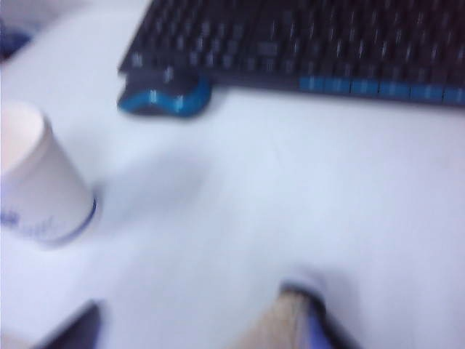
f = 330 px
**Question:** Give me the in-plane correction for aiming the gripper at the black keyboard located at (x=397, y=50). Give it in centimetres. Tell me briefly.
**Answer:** 14.1 cm right and 2.3 cm up, then it's aligned.

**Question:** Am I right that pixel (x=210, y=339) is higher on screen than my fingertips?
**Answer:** No.

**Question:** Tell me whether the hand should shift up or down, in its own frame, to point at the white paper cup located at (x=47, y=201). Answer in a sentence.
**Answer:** To aim directly at the white paper cup located at (x=47, y=201), the end effector must shift, in its own frame, down.

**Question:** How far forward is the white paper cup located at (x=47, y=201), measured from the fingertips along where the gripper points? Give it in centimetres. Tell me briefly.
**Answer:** Estimated 9.9 cm.

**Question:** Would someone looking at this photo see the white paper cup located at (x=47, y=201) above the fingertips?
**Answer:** Yes.

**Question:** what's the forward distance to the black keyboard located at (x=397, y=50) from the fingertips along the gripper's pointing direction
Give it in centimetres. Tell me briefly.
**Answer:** About 23.5 cm.

